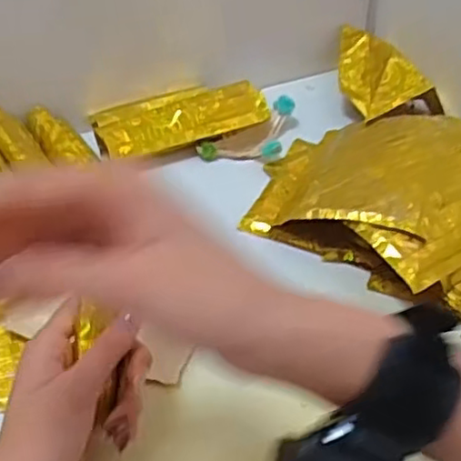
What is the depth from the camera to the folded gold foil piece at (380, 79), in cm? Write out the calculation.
Opposite edges: (343, 25), (405, 103)
Real span across the view ≈ 9.4 cm
Span in pixels = √((405 − 343)² + (103 − 25)²) = 100 px
Focal length ≈ 650 px
Distance = focal length × real span ÷ span in pixels = 650 × 9.4 ÷ 100 = 61.1 cm
